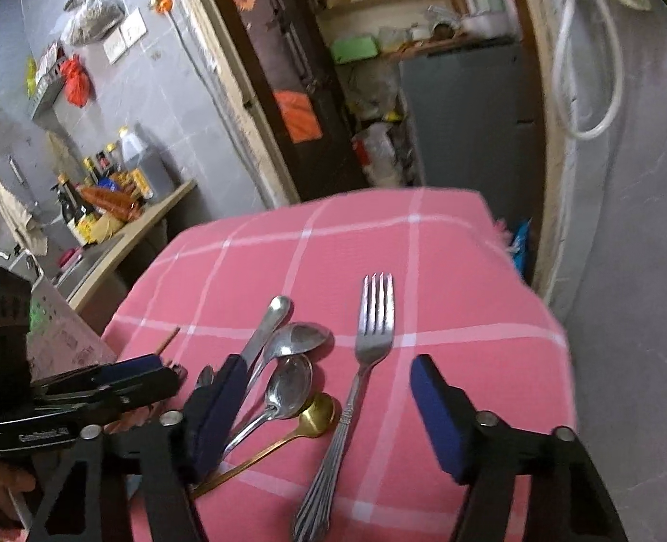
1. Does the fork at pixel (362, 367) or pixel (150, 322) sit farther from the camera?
pixel (150, 322)
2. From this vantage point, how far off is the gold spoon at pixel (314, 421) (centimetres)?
14.7 cm
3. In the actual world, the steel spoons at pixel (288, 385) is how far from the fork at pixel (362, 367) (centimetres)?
4.6 cm
